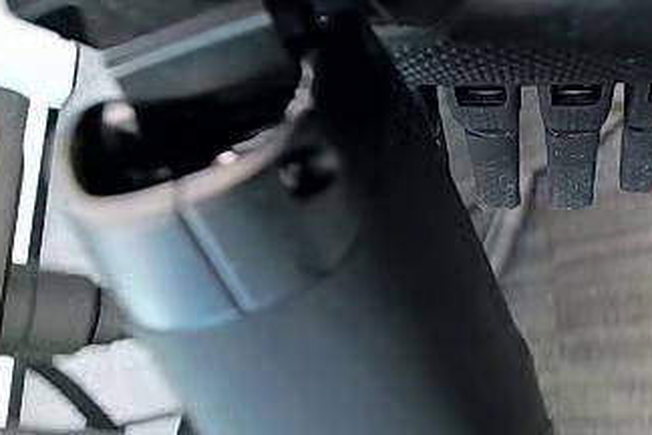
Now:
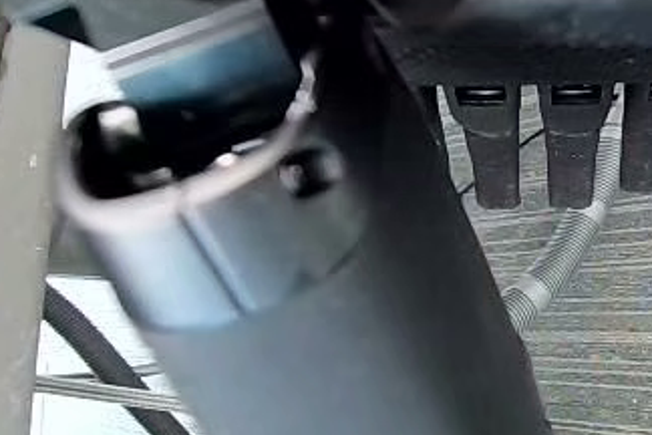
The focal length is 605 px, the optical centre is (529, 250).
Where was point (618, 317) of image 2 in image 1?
hidden
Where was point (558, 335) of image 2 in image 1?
hidden
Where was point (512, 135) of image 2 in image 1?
on the gripper
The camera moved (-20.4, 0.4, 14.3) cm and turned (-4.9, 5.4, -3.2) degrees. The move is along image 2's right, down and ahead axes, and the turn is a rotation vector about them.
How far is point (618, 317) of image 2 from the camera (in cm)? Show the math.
Same point in image 1: hidden, so can't triangulate
Depth ≈ 71.1 cm
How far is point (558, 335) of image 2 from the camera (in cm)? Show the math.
Same point in image 1: hidden, so can't triangulate
Depth ≈ 75.4 cm
